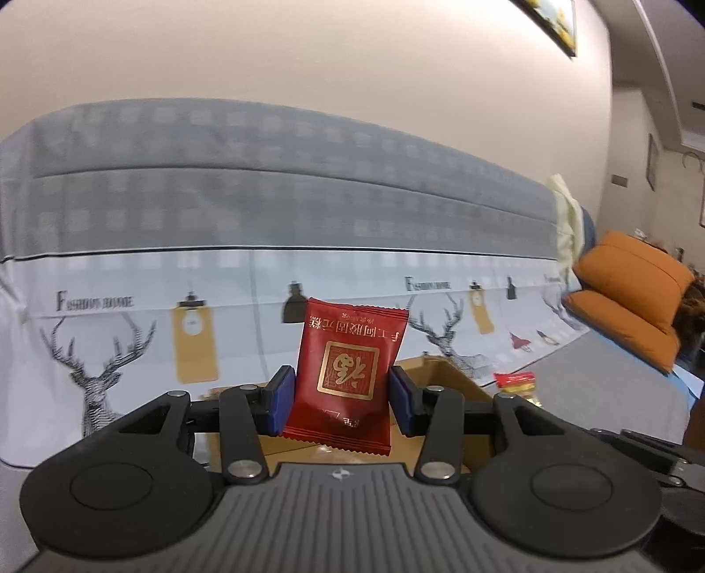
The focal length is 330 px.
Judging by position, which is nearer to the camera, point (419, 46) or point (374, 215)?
point (374, 215)

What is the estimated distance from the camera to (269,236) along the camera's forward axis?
20.18 inches

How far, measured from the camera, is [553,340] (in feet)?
2.586

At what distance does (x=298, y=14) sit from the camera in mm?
533

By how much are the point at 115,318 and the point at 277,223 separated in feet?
0.966

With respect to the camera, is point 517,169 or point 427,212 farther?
point 517,169

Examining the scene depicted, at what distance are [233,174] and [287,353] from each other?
29.3cm

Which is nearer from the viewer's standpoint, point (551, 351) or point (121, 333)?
point (121, 333)

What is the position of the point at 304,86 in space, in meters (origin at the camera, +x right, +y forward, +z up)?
(-0.089, 0.606, 0.452)

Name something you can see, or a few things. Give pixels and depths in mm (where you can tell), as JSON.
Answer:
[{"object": "open cardboard box", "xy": [445, 375], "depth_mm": 382}, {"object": "gold candy", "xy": [516, 384]}]

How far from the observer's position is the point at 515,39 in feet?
2.702

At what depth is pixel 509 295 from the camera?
0.810 metres

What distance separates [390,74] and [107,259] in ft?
2.425

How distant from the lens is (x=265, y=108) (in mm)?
480

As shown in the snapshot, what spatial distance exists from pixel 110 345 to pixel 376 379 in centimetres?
40.3

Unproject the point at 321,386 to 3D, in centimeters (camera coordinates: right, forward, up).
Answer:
(-1.1, 15.2, -4.4)

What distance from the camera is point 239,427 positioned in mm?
75

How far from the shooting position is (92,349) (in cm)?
35.0
